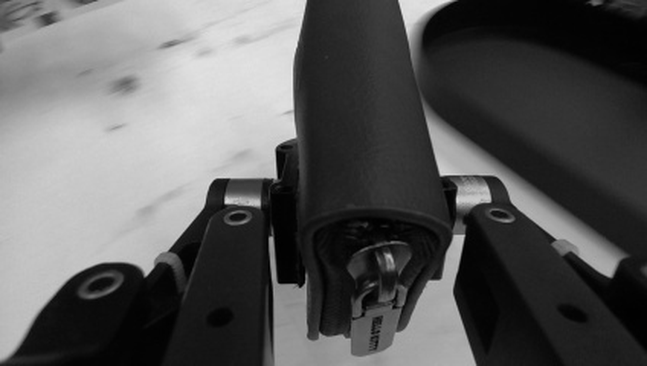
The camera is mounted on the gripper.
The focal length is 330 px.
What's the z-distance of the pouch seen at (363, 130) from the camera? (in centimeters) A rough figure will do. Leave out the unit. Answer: 8
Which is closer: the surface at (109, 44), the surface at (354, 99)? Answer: surface at (354, 99)
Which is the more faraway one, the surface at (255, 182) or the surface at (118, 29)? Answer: surface at (118, 29)
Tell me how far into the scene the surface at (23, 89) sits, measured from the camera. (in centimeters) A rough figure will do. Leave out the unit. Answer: 30
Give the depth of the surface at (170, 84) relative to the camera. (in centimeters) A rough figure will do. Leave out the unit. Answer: 28
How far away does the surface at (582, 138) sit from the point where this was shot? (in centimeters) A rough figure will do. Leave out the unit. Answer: 21
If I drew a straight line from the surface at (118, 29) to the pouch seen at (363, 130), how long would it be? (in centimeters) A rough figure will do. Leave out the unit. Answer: 39
